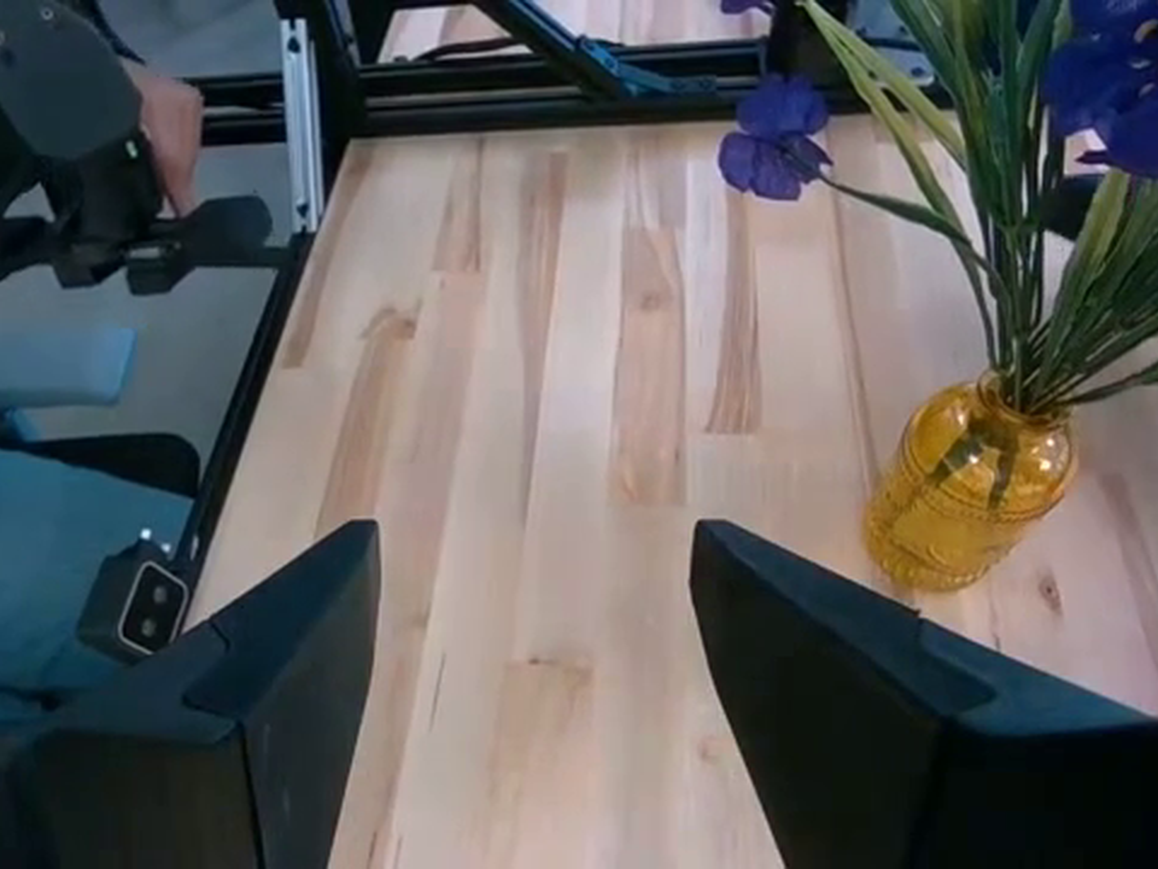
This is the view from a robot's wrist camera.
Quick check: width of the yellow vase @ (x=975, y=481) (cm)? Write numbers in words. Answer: seven centimetres
